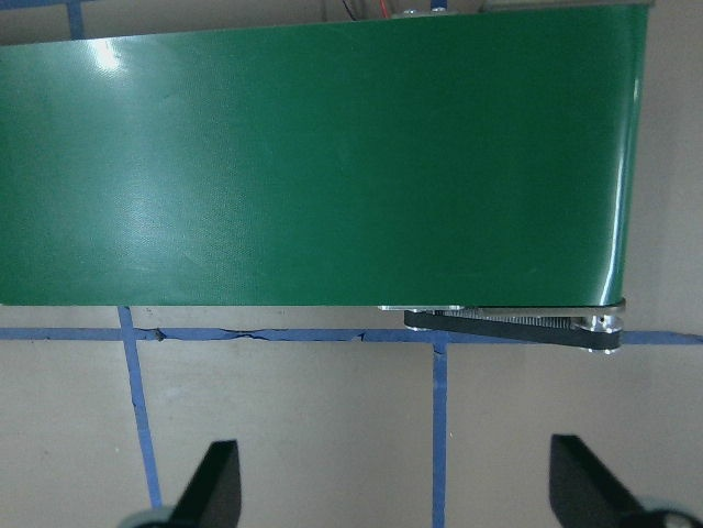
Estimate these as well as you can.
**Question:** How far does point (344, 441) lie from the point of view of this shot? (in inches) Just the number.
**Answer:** 15.7

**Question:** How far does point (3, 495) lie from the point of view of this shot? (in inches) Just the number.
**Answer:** 17.9

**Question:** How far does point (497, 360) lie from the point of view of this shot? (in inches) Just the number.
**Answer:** 14.4

